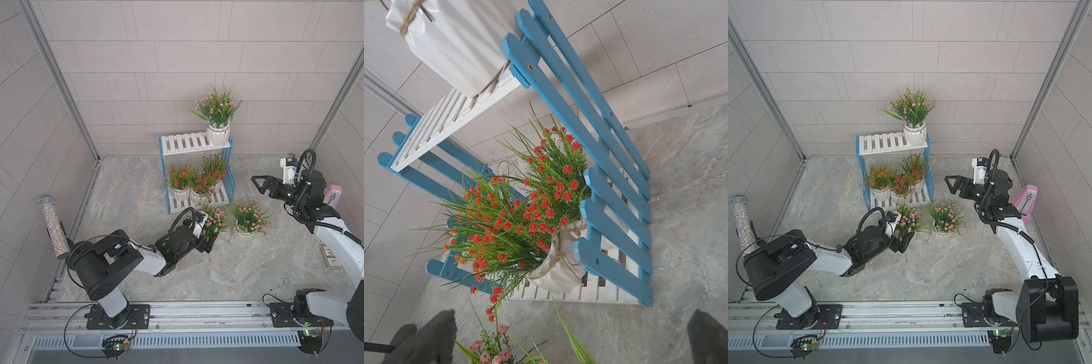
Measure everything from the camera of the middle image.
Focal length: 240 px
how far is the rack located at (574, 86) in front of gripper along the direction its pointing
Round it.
Along where the gripper points, the separation between its tips and the rack located at (574, 86) is 22 centimeters.
